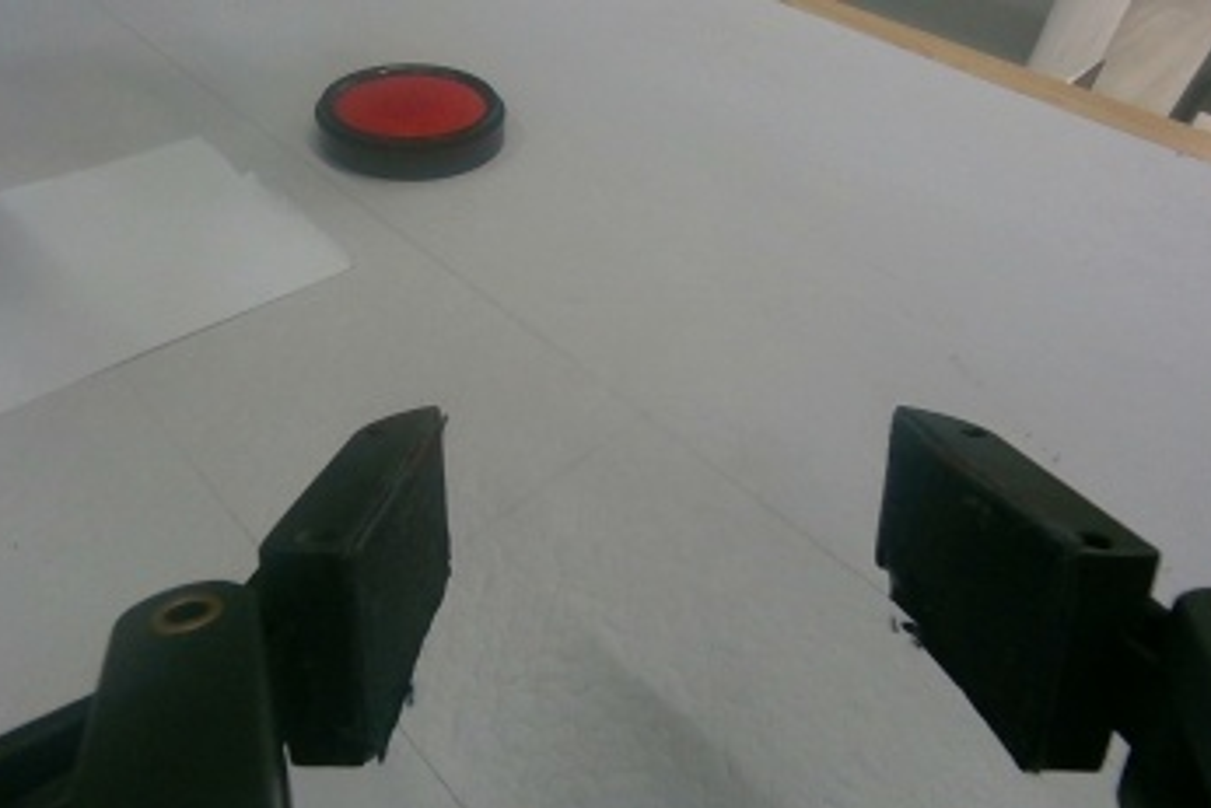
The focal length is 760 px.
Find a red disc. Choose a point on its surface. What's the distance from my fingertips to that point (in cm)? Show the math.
Where the fingertips would meet: at (656, 477), depth ≈ 11.2 cm
Red disc: at (404, 106), depth ≈ 28.1 cm
Forward = object depth - fingertip depth = 28.1 - 11.2 = 16.9 cm
Right of the fingertips ≈ -8.0 cm
Down from the fingertips ≈ -12.5 cm
Straight-line distance = √(forward² + right² + down²) = √(16.9² + (-8.0)² + (-12.5)²) = 22.5 cm
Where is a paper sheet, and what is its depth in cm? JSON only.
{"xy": [22, 288], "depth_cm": 21.2}
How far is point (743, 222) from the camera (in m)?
0.264
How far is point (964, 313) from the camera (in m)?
0.237
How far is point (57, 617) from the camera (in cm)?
14.7
